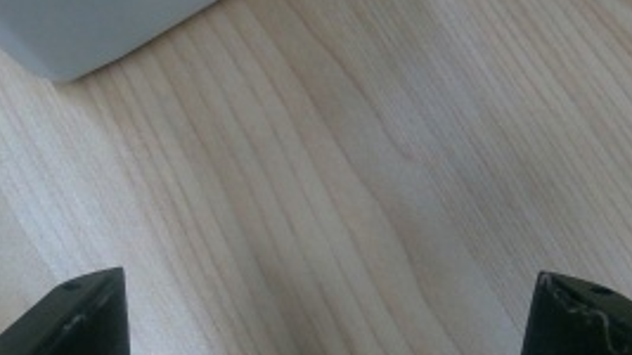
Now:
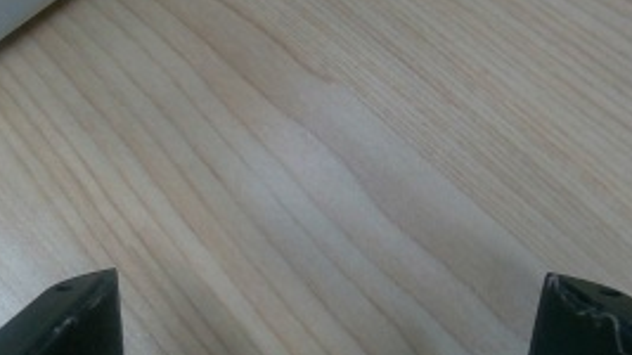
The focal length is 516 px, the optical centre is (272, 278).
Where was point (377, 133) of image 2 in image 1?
[437, 218]
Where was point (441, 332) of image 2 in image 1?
out of view
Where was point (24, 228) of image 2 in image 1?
[124, 236]
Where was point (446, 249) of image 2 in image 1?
[465, 336]
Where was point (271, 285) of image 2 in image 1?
[316, 332]
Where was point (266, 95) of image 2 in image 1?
[349, 158]
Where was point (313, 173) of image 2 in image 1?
[373, 243]
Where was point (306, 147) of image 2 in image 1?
[373, 217]
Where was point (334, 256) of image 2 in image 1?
[373, 320]
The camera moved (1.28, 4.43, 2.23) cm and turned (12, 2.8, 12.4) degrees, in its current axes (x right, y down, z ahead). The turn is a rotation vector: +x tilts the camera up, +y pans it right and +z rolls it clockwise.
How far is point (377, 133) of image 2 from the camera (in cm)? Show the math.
Match in image 1: (437, 218)
Lens distortion: small
Corrected for the turn = (437, 218) rotated by (-12, -2.8, -12.4) degrees = (404, 295)
Shift in y = 295 − 133 = 162 px
Pixels from centre = 295 − 278 = 17 px
Depth = (focal length × move down − pixels from centre × move ahead) ÷ shift = (516 × 4.43 − 17 × 2.23) ÷ 162 = (2285.88 − 37.91) ÷ 162 = 2247.97 ÷ 162 = 13.9 cm
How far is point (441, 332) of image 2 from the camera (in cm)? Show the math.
Match in image 1: out of view, so can't triangulate
Depth by eye ≈ 12.3 cm
